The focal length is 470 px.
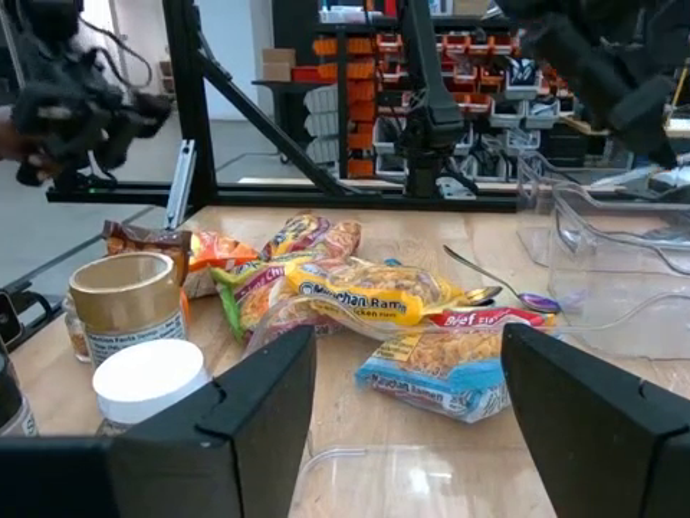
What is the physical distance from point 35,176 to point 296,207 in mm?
368

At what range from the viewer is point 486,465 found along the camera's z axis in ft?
0.962

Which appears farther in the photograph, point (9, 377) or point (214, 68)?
point (214, 68)

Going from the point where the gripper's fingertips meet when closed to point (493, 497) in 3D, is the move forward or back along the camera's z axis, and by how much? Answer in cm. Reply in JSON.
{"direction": "forward", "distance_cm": 16.4}

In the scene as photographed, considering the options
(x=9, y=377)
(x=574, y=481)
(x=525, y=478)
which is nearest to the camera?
(x=574, y=481)

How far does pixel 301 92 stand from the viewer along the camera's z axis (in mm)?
2862

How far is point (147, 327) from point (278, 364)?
22.8cm

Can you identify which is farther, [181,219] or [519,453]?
[181,219]

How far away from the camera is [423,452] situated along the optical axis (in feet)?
0.999

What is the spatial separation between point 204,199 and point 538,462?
74.8 centimetres

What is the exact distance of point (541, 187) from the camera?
21.61 inches

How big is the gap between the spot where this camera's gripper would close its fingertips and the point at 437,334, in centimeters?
23.5

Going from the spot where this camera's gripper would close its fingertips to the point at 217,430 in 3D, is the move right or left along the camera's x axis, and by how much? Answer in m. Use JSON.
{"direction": "left", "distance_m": 0.030}

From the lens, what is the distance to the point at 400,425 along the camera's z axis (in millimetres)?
328

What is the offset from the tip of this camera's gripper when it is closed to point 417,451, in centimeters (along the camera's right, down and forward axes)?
(3.4, 10.8, 19.7)

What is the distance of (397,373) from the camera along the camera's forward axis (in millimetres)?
333

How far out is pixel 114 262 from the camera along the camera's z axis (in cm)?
30.0

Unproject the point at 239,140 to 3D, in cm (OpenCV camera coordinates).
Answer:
(-87.9, -99.2, 393.8)

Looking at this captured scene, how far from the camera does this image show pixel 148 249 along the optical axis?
0.335 m

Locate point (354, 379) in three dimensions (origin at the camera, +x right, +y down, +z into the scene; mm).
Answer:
(8, 96, 373)

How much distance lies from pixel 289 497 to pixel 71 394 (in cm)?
34.2

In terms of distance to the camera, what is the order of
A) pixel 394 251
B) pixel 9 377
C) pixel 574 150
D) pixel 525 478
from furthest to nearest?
pixel 574 150 > pixel 394 251 > pixel 525 478 > pixel 9 377

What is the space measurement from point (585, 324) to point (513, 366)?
0.378m

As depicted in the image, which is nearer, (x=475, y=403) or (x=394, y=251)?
(x=475, y=403)

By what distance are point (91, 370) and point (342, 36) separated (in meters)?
2.518

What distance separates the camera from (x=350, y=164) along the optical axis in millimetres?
2858

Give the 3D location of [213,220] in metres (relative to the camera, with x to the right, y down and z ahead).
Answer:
(-0.199, -0.058, 0.718)
